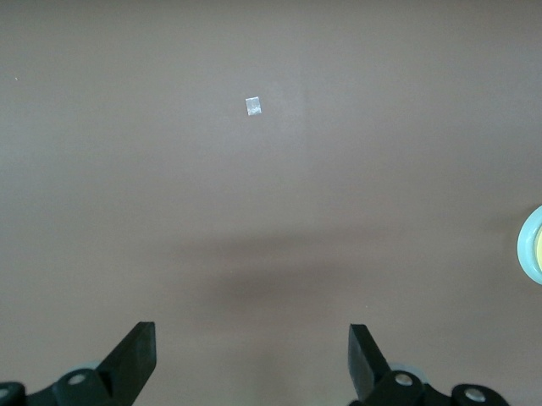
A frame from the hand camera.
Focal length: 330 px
The surface at column 306, row 118 appears at a camera distance of 59.5 centimetres.
The distance from the camera to the surface at column 373, row 238 is 62.7 centimetres.
A string stretched from the surface at column 107, row 24 to the surface at column 279, row 214 would measure 45.4 centimetres.
From the viewpoint of this photo, the surface at column 107, row 24 is 57.0 centimetres away.
